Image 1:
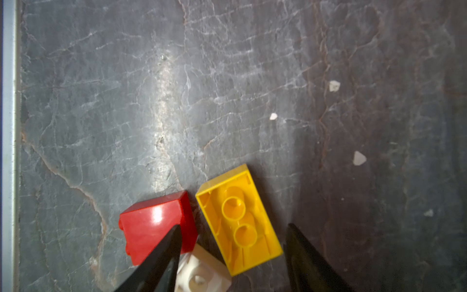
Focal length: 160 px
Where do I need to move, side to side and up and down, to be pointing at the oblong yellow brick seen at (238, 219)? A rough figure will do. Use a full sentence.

Move 1 centimetre to the right and 1 centimetre up to align with the oblong yellow brick seen at (238, 219).

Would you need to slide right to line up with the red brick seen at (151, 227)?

no

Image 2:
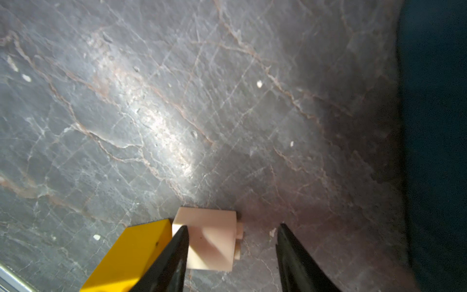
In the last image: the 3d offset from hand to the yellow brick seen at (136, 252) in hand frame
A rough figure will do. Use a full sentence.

I'd say 5 centimetres to the left, 1 centimetre down and 1 centimetre back.

